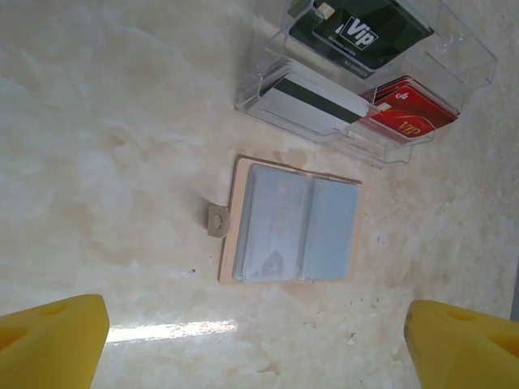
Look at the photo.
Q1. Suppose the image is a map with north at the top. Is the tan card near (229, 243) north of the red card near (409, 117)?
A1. No.

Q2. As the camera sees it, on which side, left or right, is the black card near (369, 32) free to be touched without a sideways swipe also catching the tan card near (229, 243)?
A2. Right.

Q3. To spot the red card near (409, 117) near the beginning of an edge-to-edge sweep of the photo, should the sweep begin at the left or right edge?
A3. Right.

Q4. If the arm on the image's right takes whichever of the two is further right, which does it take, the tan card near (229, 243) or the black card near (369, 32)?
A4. The black card.

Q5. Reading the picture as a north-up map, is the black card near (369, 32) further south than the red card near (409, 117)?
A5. No.

